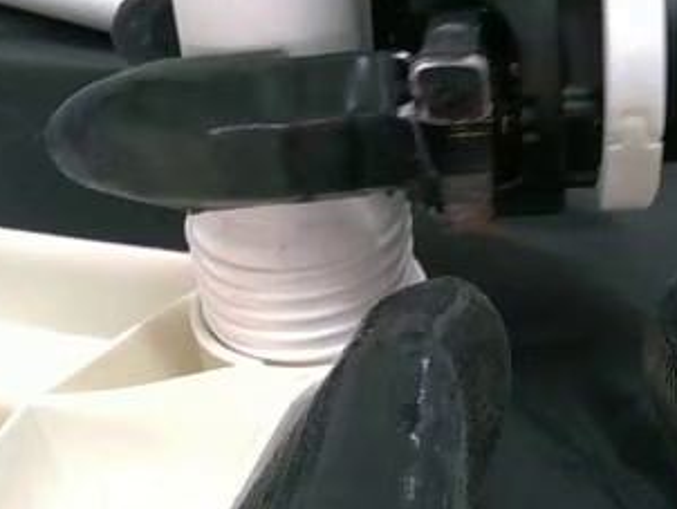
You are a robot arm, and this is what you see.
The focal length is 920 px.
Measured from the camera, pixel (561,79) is 15.2 centimetres away.
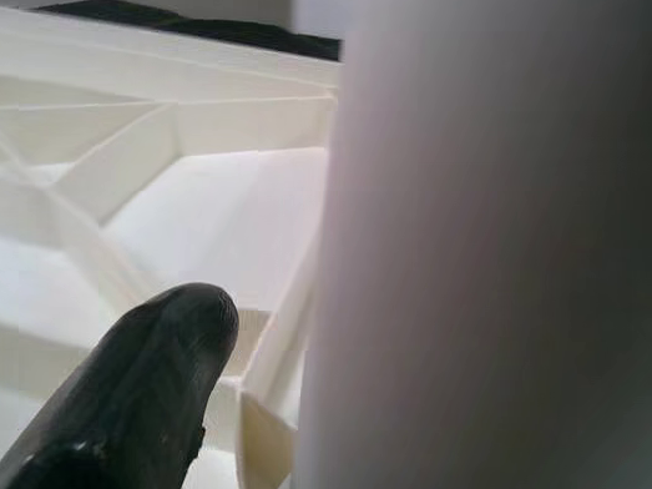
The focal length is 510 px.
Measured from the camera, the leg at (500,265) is 5.5 centimetres away.
